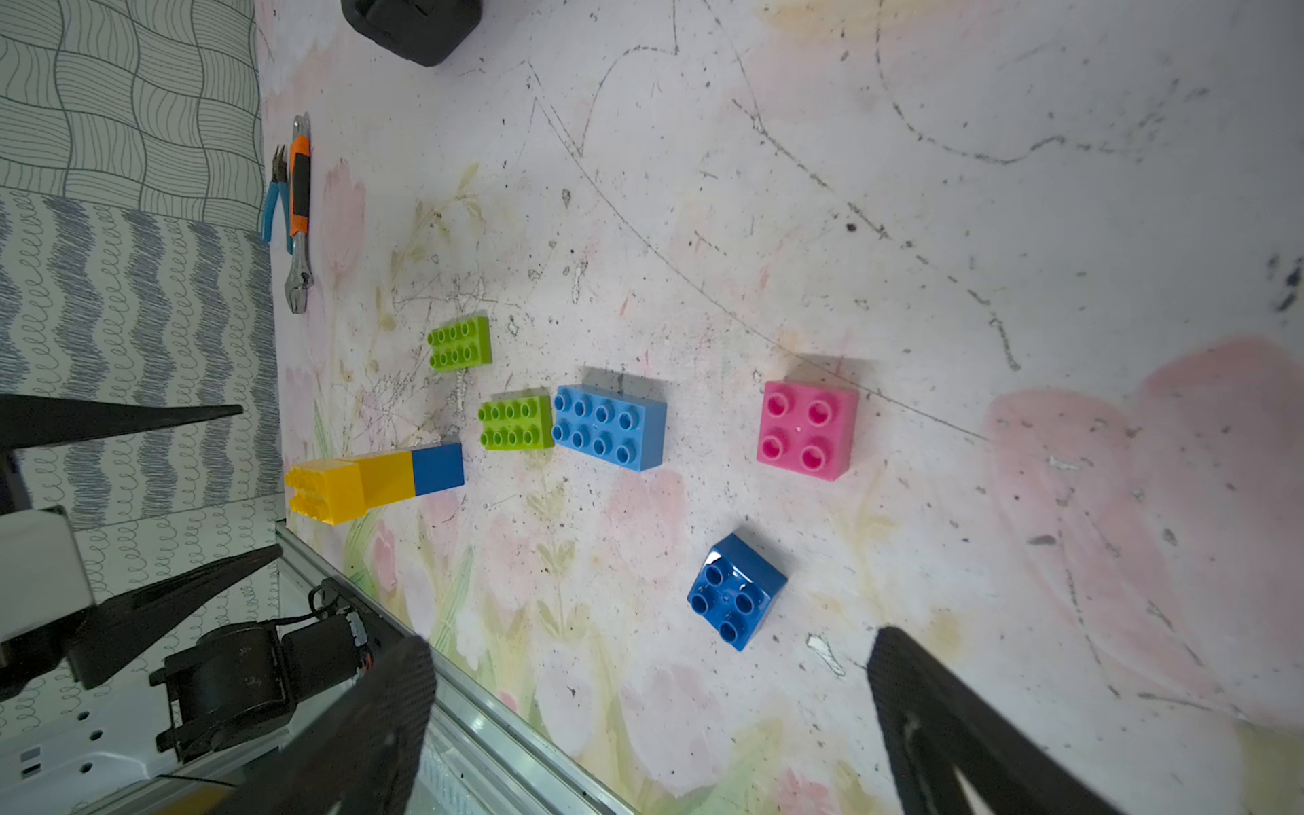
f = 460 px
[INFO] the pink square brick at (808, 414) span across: 3.4 cm
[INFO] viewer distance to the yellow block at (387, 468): 31.1 cm
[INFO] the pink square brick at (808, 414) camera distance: 17.0 cm
